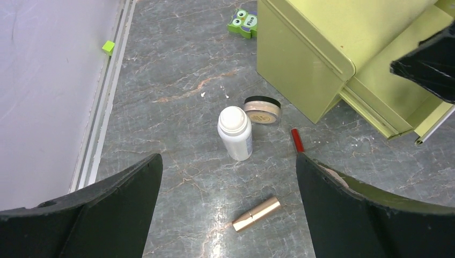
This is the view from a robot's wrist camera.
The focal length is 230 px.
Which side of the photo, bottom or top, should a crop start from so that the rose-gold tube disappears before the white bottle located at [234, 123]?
bottom

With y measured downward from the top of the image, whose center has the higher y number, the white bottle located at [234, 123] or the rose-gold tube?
the rose-gold tube

